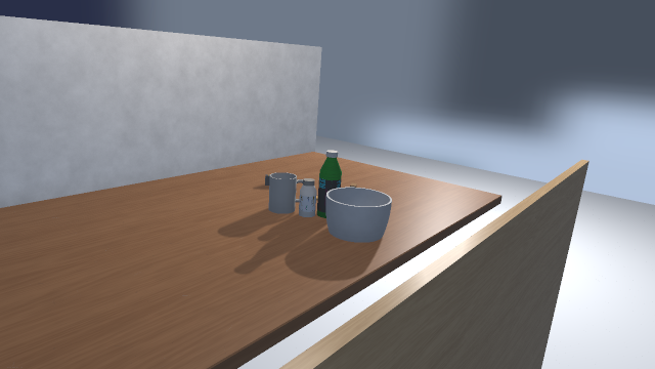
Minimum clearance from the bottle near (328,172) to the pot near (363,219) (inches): 0.9
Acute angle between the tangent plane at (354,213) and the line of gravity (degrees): 2
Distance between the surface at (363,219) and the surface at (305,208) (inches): 8.2
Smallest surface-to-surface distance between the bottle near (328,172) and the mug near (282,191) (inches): 1.7
